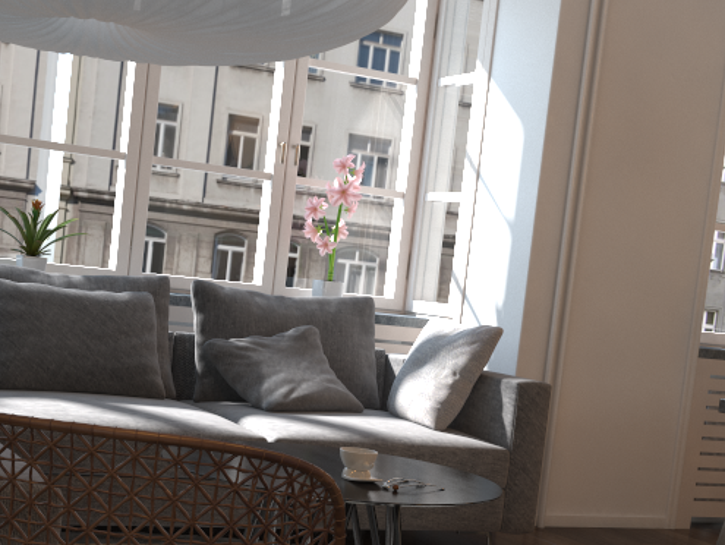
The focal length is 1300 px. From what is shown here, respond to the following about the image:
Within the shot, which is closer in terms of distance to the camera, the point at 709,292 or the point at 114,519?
the point at 114,519

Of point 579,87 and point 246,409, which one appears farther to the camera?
point 579,87

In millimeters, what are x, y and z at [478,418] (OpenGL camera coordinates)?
(433, -548, -4872)

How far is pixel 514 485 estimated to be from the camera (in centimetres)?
470

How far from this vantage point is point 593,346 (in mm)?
5551

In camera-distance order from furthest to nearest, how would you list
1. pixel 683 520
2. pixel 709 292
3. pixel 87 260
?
pixel 709 292, pixel 87 260, pixel 683 520

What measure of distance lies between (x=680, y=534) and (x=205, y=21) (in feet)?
12.3

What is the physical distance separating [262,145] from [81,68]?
838 centimetres

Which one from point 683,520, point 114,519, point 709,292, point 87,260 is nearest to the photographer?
point 114,519

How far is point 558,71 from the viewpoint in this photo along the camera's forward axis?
5395 mm

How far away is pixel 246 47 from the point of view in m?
3.05

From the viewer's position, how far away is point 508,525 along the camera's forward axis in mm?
4694

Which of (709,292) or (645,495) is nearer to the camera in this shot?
(645,495)

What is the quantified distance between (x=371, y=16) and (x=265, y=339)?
222cm

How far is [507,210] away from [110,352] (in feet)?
6.10

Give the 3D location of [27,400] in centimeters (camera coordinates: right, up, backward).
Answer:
(-110, -42, -418)

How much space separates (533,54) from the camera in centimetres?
551

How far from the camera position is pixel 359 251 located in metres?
55.0

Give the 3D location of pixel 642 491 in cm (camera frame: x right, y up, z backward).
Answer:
(122, -96, -572)

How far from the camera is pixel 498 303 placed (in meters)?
5.53

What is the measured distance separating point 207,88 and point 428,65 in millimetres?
50005

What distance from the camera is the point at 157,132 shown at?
181 feet

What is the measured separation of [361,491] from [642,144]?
3.13m
